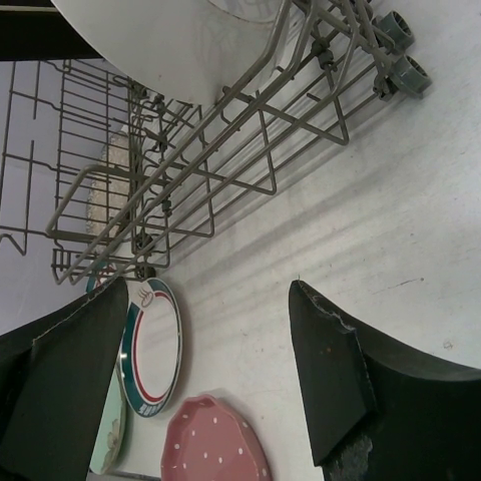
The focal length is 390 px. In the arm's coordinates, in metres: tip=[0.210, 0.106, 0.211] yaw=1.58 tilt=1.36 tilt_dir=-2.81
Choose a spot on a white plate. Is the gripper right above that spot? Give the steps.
White plate: pixel (186, 49)
Going straight down, the gripper lands at: (462, 323)
Offset right in the picture ≈ -0.032 m
Offset up in the picture ≈ 0.139 m
Picture right, in the arm's axes = (cos(yaw), sin(yaw)) = (cos(1.58), sin(1.58)) = (-0.009, 1.000)
Picture up, in the arm's axes = (-sin(yaw), cos(yaw)) = (-1.000, -0.009)
Move = offset right * picture right + offset up * picture up = -0.032 * (-0.009, 1.000) + 0.139 * (-1.000, -0.009) = (-0.139, -0.033) m
Goal = tip + move = (0.210, 0.106) + (-0.139, -0.033) = (0.071, 0.073) m
Distance to move = sqrt((-0.139)^2 + (-0.033)^2) = 0.143 m
Lined up (within 0.02 m)? 0.143 >= 0.02, so no
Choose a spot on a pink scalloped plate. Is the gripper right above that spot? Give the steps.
Pink scalloped plate: pixel (213, 445)
Going straight down, the gripper lands at: (462, 323)
Offset right in the picture ≈ -0.278 m
Offset up in the picture ≈ -0.114 m
Picture right, in the arm's axes = (cos(yaw), sin(yaw)) = (cos(1.58), sin(1.58)) = (-0.009, 1.000)
Picture up, in the arm's axes = (-sin(yaw), cos(yaw)) = (-1.000, -0.009)
Move = offset right * picture right + offset up * picture up = -0.278 * (-0.009, 1.000) + (-0.114) * (-1.000, -0.009) = (0.117, -0.277) m
Goal = tip + move = (0.210, 0.106) + (0.117, -0.277) = (0.327, -0.171) m
Distance to move = sqrt(0.117^2 + (-0.277)^2) = 0.301 m
Lined up (within 0.02 m)? 0.301 >= 0.02, so no
